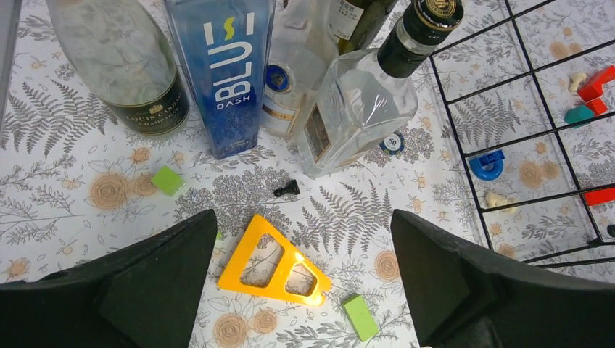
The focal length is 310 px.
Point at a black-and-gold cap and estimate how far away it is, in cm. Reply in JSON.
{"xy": [432, 16], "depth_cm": 16.7}
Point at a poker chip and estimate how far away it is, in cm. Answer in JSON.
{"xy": [391, 145], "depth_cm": 45.8}
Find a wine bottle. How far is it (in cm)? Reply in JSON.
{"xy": [357, 16], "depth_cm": 29.7}
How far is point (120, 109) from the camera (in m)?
0.296
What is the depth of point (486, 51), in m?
0.539
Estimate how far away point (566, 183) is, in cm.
50.9
